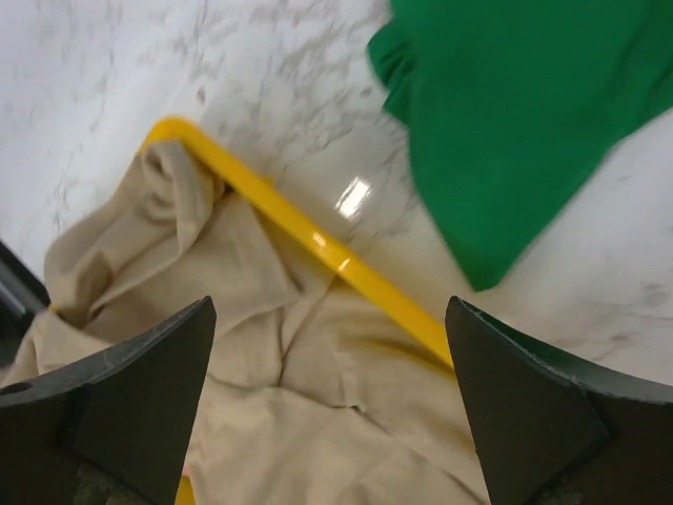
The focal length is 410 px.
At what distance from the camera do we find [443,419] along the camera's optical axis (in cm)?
22.3

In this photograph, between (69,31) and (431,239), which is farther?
(69,31)

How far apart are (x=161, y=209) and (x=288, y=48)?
0.466ft

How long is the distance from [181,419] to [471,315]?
0.091 m

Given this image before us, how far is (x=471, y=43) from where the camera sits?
0.609 ft

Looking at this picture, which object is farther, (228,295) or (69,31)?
(69,31)

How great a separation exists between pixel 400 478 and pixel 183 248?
17.9cm

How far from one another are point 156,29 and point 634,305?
1.243ft

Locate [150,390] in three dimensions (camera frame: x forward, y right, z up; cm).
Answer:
(9.8, -4.4, -3.3)

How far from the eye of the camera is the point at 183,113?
1.022 ft

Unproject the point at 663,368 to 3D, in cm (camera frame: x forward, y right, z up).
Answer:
(22.6, 18.2, -6.4)

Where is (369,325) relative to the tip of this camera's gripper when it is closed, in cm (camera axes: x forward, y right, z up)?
(9.1, 2.2, -2.1)

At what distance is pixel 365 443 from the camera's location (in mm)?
233

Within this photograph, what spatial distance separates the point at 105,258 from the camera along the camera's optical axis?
9.28 inches

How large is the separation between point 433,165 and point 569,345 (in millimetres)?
135

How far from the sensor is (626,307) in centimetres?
23.0

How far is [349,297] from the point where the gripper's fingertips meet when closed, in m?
0.093

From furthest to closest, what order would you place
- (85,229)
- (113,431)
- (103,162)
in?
1. (103,162)
2. (85,229)
3. (113,431)

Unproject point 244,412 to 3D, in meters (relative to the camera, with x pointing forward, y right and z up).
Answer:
(0.234, -0.051, -0.091)

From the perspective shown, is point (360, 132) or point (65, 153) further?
point (65, 153)

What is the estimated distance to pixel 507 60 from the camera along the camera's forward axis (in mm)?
190

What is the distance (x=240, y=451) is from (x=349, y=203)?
0.546 ft

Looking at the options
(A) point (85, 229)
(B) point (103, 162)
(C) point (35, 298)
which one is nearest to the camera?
(A) point (85, 229)

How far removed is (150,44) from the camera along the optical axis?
0.318 m

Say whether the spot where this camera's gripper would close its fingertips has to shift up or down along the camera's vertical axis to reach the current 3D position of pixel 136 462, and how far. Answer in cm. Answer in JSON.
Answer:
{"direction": "down", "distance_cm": 2.6}

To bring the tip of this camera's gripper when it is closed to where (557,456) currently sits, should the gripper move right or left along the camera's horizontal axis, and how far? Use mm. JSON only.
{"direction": "right", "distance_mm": 44}

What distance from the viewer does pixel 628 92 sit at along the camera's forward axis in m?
0.206
